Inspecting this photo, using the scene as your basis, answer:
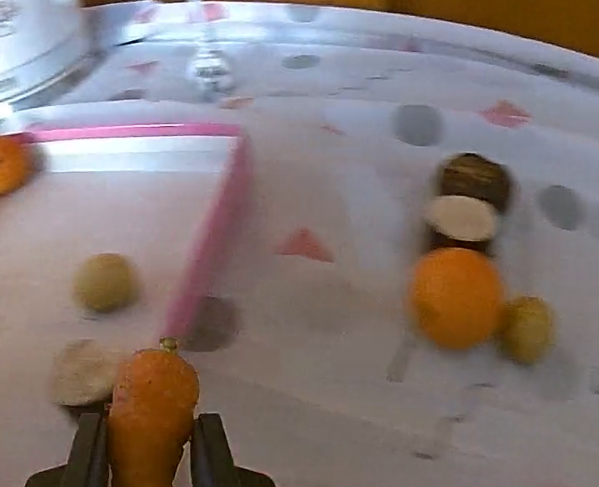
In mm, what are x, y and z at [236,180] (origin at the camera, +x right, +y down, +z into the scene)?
(-31, -32, 260)

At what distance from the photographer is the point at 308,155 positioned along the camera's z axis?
0.983 feet

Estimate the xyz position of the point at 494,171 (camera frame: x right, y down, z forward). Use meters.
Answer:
(0.109, -0.039, 0.266)

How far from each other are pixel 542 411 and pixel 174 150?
0.767ft

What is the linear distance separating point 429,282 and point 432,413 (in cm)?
5.1

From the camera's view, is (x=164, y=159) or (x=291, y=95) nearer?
(x=164, y=159)

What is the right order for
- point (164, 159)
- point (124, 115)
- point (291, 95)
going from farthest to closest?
point (291, 95), point (124, 115), point (164, 159)

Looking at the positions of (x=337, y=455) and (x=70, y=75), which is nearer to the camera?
(x=337, y=455)

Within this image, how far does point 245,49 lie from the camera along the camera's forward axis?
429 millimetres

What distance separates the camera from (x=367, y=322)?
0.221 m

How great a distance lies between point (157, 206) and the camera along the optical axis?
274mm

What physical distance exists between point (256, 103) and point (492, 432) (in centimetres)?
24.6

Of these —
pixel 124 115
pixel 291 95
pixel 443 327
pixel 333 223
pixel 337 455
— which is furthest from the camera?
pixel 291 95

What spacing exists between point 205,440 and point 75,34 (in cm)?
42.6

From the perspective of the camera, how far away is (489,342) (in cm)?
21.4

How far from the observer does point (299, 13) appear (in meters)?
0.415

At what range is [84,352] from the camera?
17.6 cm

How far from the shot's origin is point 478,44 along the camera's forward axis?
39.8 centimetres

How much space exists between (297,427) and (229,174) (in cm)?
12.3

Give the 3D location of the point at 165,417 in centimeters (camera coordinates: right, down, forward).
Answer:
(-2.9, 3.9, 10.7)

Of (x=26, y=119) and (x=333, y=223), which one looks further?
(x=26, y=119)

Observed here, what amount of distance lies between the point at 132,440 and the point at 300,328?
122 mm

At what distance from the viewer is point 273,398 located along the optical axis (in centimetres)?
19.3
